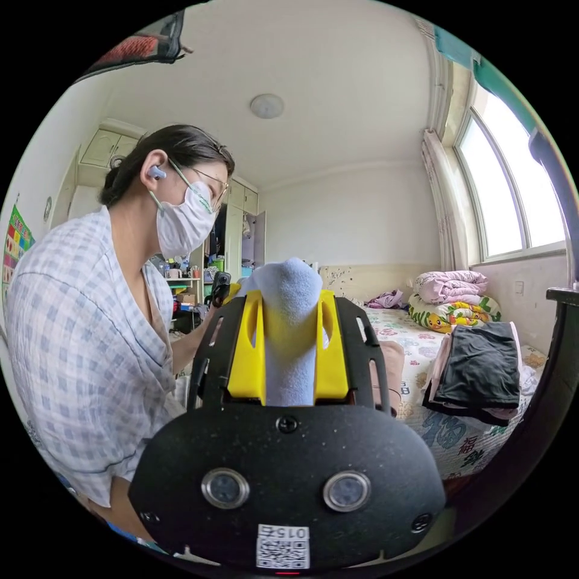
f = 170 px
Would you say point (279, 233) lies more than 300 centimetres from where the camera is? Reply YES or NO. YES
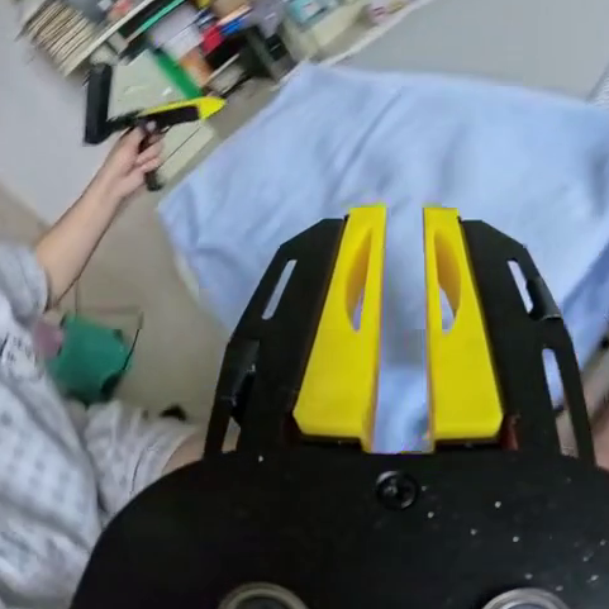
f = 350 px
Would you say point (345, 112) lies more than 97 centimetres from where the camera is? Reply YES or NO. NO
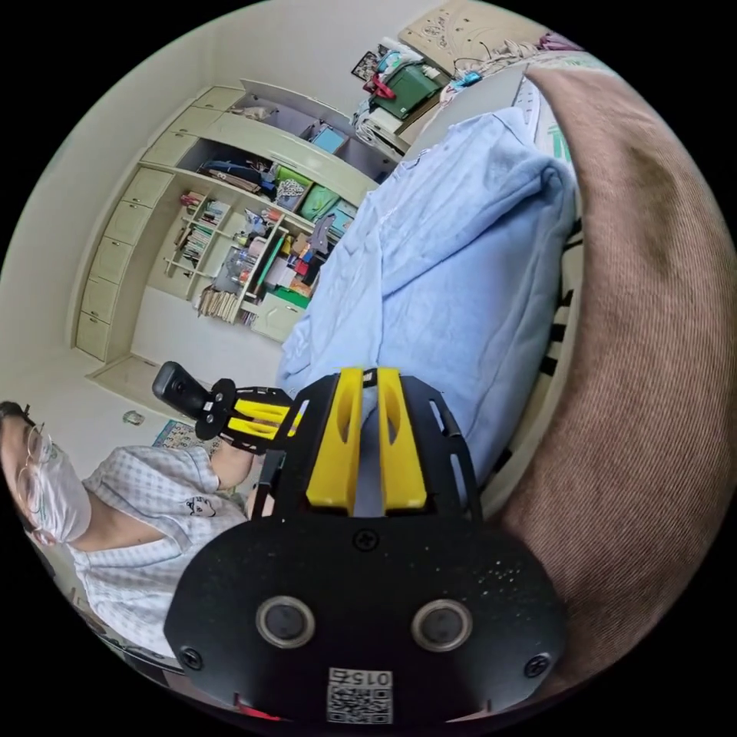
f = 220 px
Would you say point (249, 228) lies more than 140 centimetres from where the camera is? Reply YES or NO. YES
